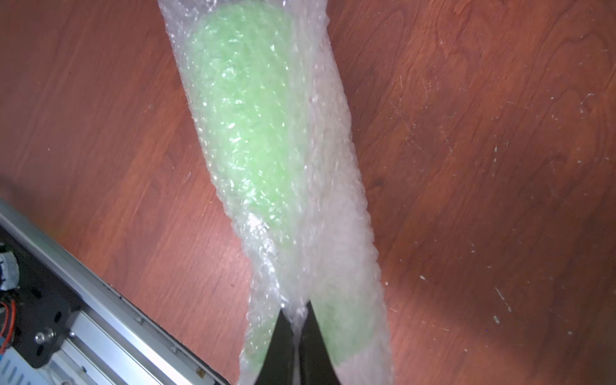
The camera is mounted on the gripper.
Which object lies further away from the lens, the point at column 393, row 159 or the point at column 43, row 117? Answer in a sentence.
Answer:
The point at column 43, row 117 is more distant.
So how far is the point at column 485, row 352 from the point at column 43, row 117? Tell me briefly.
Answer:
About 46.3 centimetres apart.
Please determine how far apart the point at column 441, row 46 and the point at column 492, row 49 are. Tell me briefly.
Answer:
Somewhere around 3.9 centimetres.
